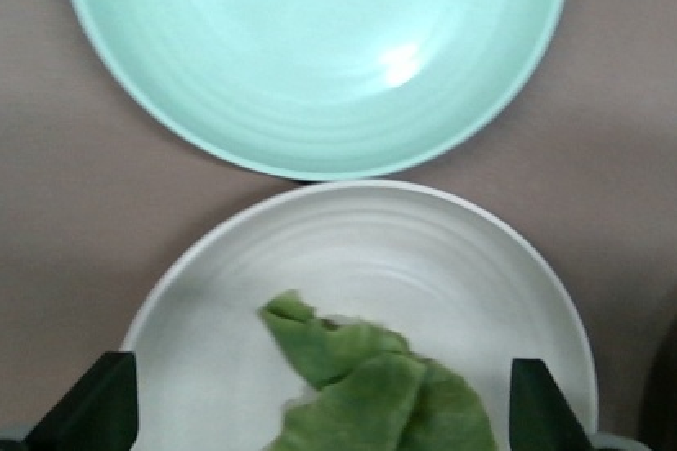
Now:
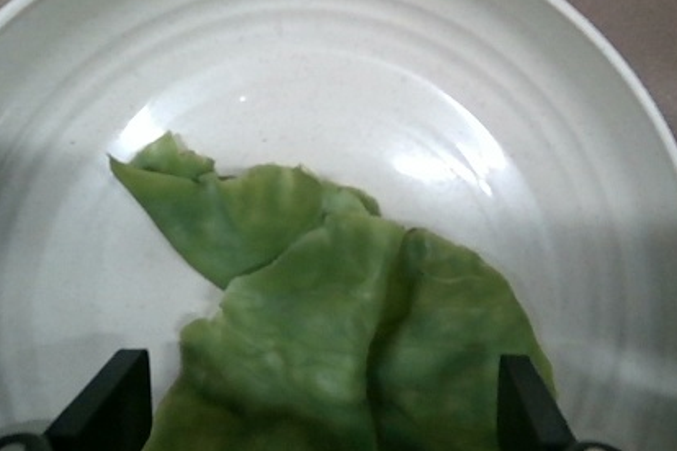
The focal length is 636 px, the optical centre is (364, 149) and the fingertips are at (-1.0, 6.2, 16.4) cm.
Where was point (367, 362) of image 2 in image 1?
[398, 442]
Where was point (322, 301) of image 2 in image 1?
[377, 406]
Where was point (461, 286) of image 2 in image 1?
[453, 399]
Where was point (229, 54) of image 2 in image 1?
[334, 247]
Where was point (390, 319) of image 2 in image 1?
[411, 416]
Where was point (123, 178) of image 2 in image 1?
[264, 319]
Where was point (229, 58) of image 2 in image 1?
[333, 249]
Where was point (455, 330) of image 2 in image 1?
[447, 425]
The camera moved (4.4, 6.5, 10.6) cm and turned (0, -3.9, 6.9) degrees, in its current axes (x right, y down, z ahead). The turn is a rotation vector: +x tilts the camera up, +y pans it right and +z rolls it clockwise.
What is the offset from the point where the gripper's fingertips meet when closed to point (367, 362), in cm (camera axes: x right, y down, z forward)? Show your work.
Match in image 1: (398, 442)
Lens distortion: small
With the camera's turn undone = (398, 442) rotated by (0, 3.9, -6.9) degrees = (477, 435)
Disparity in x = 477 - 367 = 110 px
Pixels from centre = 477 - 364 = 113 px
Depth = (focal length × move right - pixels from centre × move ahead) / disparity = (636 × 4.4 - 113 × 10.6) / 110 = (2798.4 - 1197.8) / 110 = 1600.6 / 110 = 14.6 cm
Right of the camera = (x - centre x) × depth / focal length = (367 - 364) × 14.6 / 636 = 0.1 cm
Down from the camera = (y - centre y) × depth / focal length = (362 - 149) × 14.6 / 636 = 4.9 cm
Offset = (right, down, depth) - fingertips = (0.1, 4.9, 14.6) - (-1.0, 6.2, 16.4) = (1.1, -1.3, -1.8) cm
If I closed now, would that point be between the fingertips? maybe
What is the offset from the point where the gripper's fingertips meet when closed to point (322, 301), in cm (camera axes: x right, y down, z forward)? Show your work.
Match in image 1: (377, 406)
Lens distortion: small
With the camera's turn undone = (377, 406) rotated by (0, 3.9, -6.9) degrees = (451, 401)
Disparity in x = 451 - 322 = 129 px
Pixels from centre = 451 - 364 = 87 px
Depth = (focal length × move right - pixels from centre × move ahead) / disparity = (636 × 4.4 - 87 × 10.6) / 129 = (2798.4 - 922.2) / 129 = 1876.2 / 129 = 14.5 cm
Right of the camera = (x - centre x) × depth / focal length = (322 - 364) × 14.5 / 636 = -1.0 cm
Down from the camera = (y - centre y) × depth / focal length = (301 - 149) × 14.5 / 636 = 3.5 cm
Offset = (right, down, depth) - fingertips = (-1.0, 3.5, 14.5) - (-1.0, 6.2, 16.4) = (0.0, -2.7, -1.9) cm
If I closed now, would that point be between the fingertips? no
